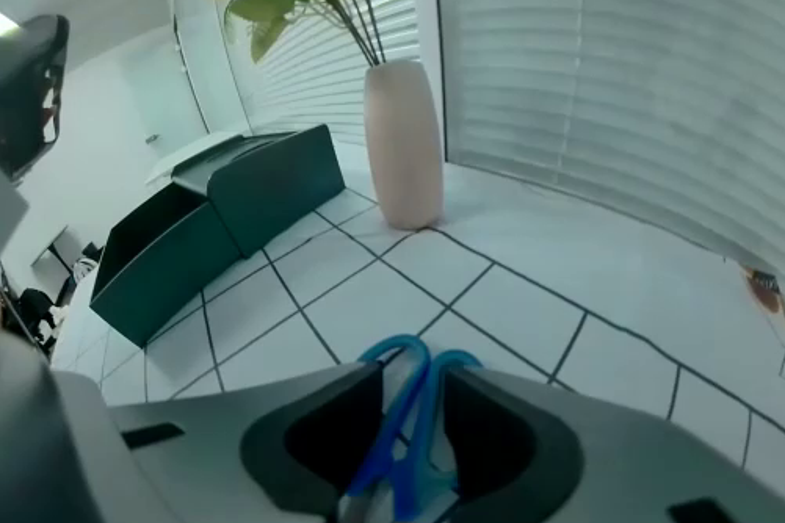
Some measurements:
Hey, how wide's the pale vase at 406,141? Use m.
0.057 m.
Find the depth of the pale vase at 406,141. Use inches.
6.2 in.
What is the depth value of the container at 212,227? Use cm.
16.1 cm.
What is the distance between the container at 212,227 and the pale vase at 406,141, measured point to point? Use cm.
17.4 cm.
